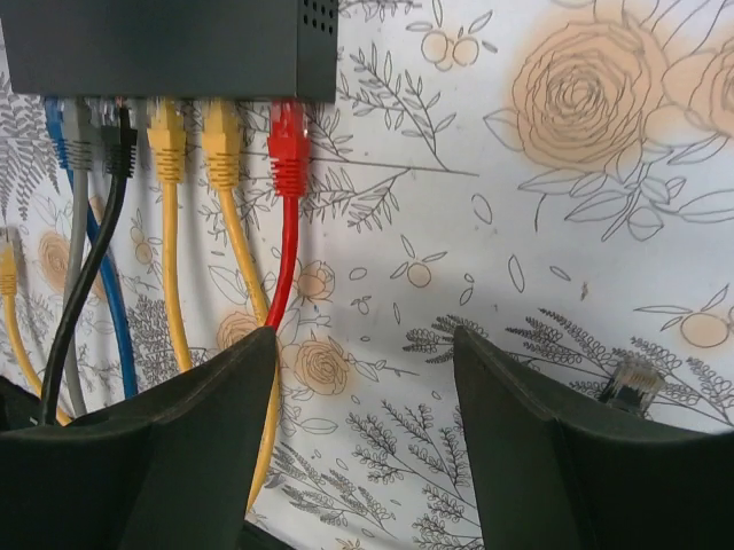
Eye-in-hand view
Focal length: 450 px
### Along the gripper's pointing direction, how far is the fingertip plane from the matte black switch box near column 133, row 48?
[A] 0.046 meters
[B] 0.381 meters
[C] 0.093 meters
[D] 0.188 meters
C

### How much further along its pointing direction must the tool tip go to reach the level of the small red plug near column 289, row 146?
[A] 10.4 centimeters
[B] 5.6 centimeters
B

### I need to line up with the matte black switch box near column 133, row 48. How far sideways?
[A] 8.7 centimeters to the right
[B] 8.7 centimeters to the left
B

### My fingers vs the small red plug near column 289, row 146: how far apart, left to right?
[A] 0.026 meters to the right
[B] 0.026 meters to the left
B

